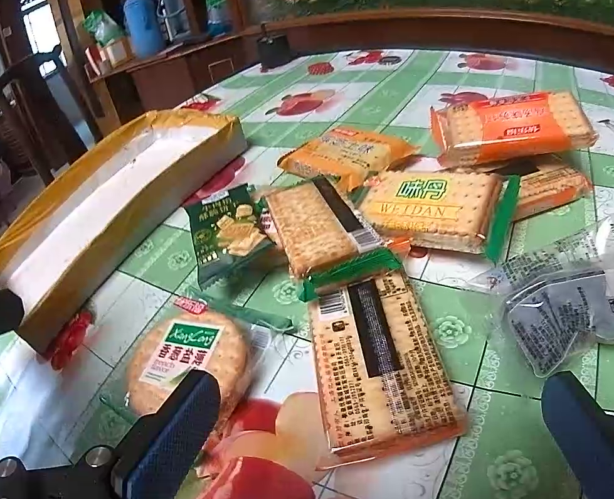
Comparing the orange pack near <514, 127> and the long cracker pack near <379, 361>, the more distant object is the orange pack.
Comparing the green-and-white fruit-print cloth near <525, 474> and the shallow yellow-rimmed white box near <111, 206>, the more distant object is the shallow yellow-rimmed white box.
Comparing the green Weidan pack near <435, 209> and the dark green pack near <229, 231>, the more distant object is the dark green pack.
